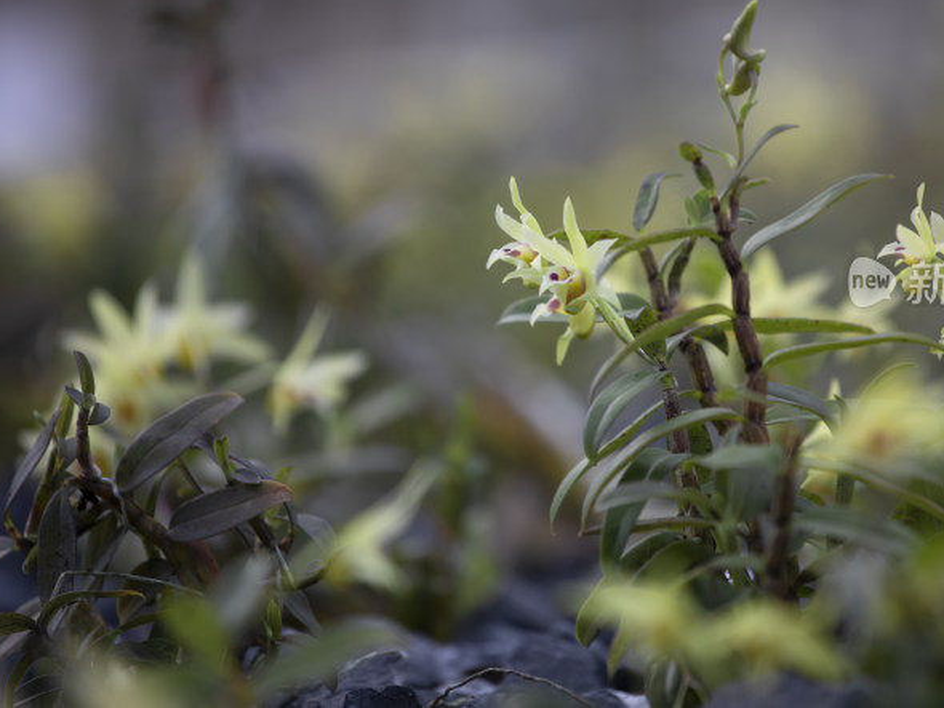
End to end, the orchid flower cluster @ (x=559, y=270) spans about 0.048 m.
Of the dark gray rock @ (x=557, y=662) and the orchid flower cluster @ (x=559, y=270), the one nearer the lens is the orchid flower cluster.
Measured point to point, the dried brown stem @ (x=668, y=376) and the green leaf @ (x=848, y=346) are 0.044 m apart.
